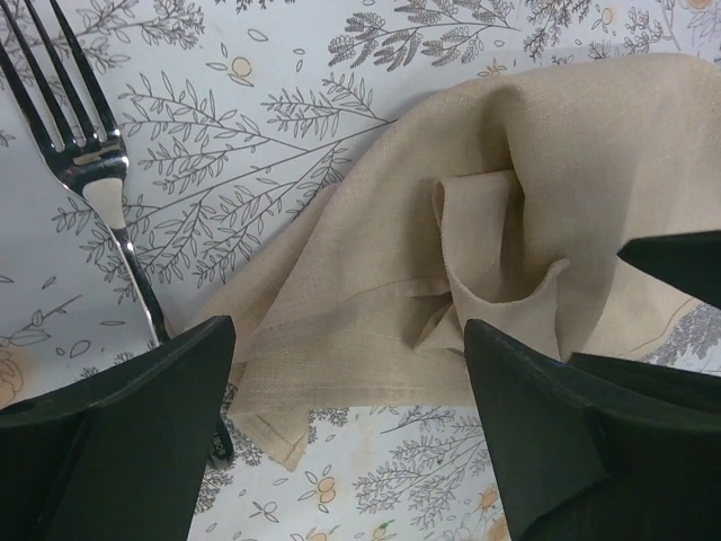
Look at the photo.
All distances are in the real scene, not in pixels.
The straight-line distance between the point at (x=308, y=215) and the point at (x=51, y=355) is 11.5 cm.
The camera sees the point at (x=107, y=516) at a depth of 7.5 cm.
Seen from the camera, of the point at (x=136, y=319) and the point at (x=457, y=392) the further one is the point at (x=457, y=392).
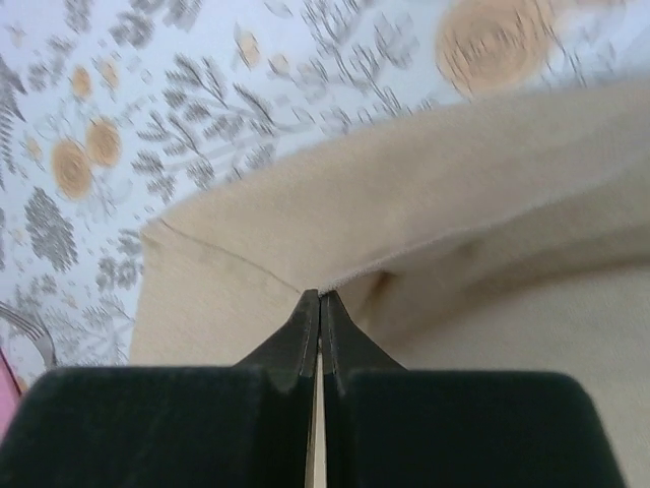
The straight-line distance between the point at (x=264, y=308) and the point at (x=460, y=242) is 11.1 cm.
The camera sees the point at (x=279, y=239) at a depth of 19.9 cm.
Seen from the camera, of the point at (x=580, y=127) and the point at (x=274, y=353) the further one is the point at (x=580, y=127).
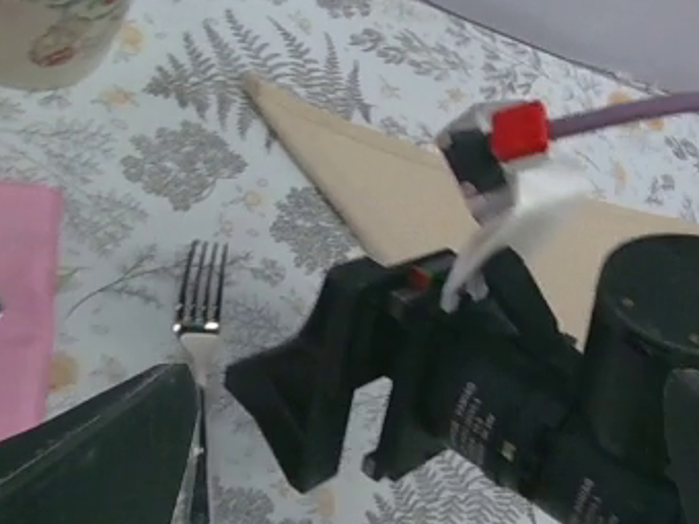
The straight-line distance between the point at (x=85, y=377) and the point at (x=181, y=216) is 10.9 cm.
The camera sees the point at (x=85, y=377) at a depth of 43.7 cm.
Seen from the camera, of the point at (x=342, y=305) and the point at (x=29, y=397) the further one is the point at (x=29, y=397).
